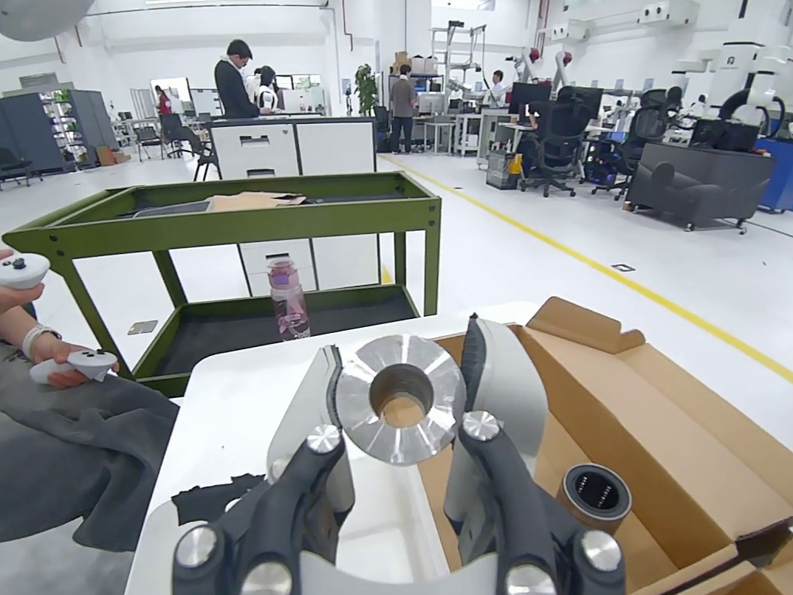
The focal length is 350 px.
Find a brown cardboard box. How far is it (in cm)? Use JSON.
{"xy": [717, 491], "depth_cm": 29.3}
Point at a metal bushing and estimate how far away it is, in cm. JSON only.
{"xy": [599, 499], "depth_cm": 29.0}
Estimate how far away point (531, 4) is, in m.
5.41
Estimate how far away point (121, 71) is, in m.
5.44
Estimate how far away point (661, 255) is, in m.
2.53
